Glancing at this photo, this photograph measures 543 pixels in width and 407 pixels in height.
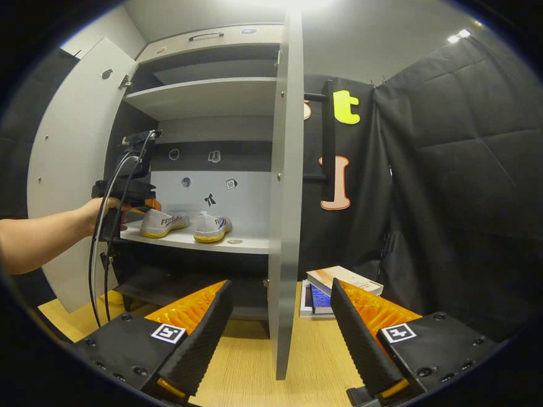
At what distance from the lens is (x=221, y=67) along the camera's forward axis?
19.04 inches

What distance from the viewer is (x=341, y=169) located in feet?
3.225

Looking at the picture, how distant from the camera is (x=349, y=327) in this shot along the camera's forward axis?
0.088m

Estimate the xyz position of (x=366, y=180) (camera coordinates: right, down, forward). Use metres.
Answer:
(0.522, -0.143, 0.984)

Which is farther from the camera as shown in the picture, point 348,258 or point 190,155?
point 348,258

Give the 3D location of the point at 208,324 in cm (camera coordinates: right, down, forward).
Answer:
(-3.7, 7.6, 8.6)

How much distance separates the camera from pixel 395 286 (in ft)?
2.622

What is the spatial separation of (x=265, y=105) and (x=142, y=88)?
43.7 cm

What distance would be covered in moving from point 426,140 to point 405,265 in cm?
69.2

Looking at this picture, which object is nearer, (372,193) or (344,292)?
(344,292)

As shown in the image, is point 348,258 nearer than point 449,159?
No

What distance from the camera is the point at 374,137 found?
0.982m

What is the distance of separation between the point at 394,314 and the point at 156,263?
76.2 cm

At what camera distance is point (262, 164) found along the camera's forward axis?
0.662 metres

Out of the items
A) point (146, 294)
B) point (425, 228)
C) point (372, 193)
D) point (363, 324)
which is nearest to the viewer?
point (363, 324)

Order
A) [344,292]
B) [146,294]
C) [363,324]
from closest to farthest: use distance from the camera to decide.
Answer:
[363,324] → [344,292] → [146,294]

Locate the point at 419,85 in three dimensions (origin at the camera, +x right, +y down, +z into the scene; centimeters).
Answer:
(73.0, -67.9, 59.0)

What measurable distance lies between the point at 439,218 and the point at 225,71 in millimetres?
1036

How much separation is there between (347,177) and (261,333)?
2.979ft

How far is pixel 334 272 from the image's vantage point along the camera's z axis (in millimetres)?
795

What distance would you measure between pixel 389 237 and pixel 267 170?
794 mm

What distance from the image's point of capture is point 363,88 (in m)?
0.988

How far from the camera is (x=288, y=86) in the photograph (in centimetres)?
14.3
